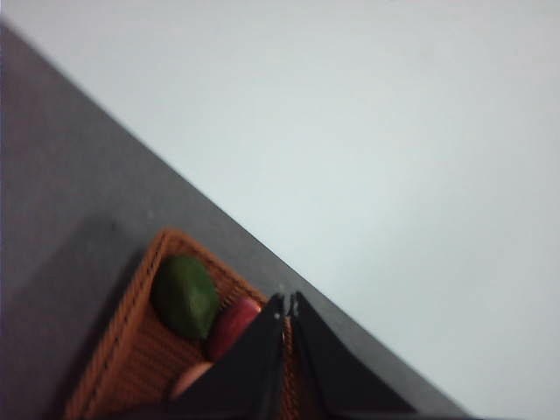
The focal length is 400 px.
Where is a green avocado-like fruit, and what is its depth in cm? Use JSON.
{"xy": [185, 302], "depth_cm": 37.8}
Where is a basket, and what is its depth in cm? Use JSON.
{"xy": [138, 358], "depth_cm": 34.0}
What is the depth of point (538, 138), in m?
0.77
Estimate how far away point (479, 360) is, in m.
0.98
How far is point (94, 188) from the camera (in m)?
0.49
